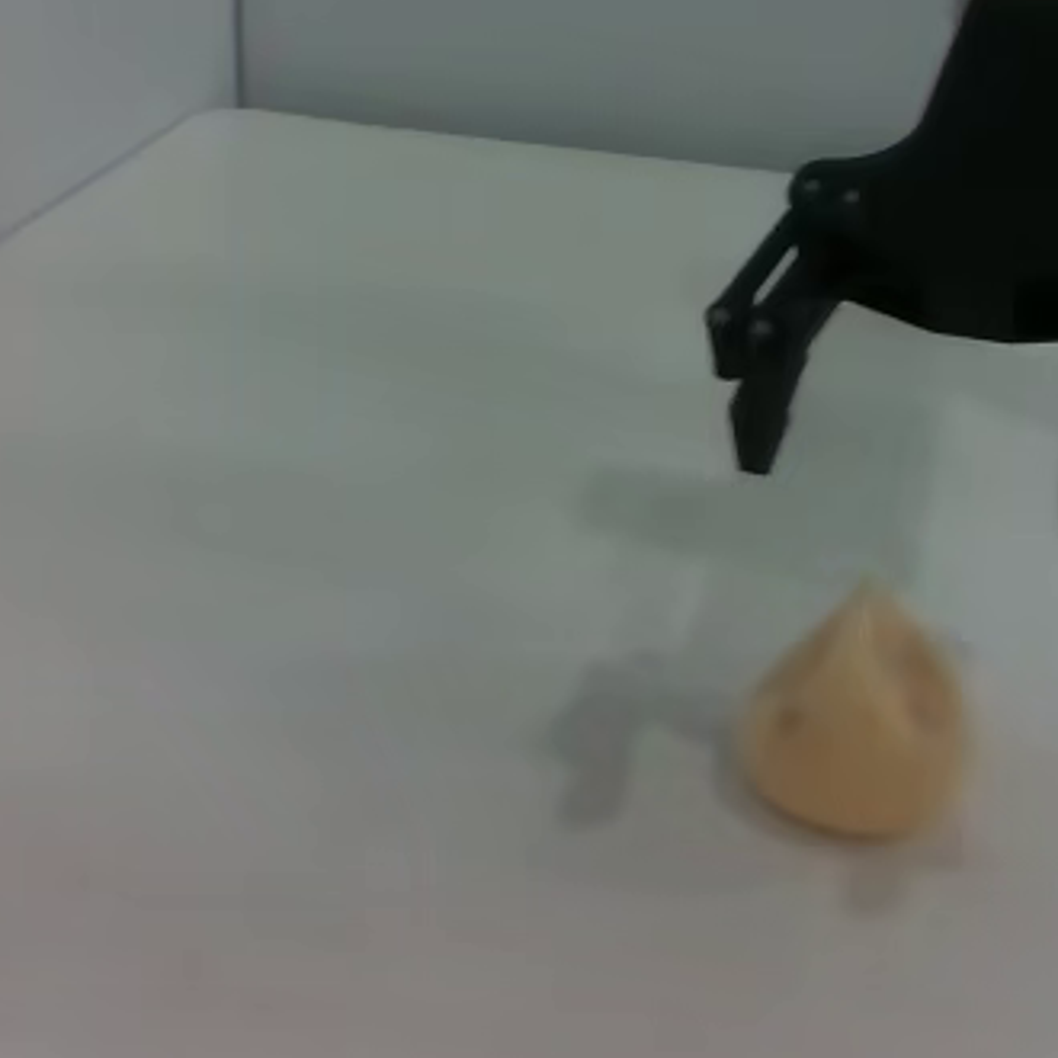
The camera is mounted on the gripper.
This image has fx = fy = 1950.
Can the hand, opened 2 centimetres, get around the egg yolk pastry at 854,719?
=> no
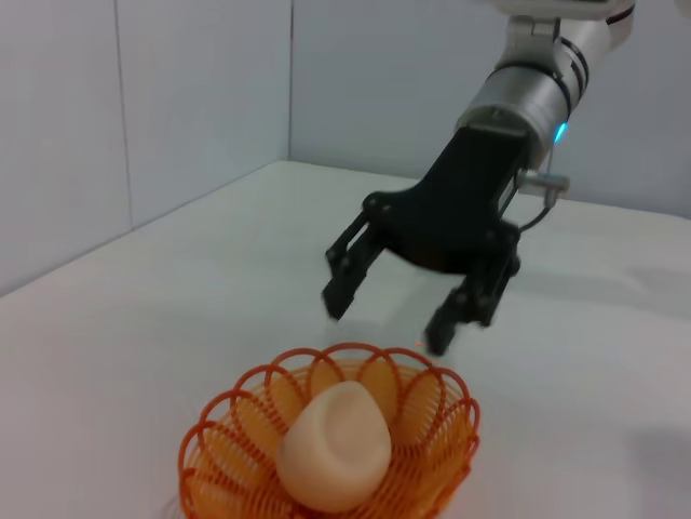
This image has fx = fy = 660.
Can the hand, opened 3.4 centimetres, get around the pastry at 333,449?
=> no
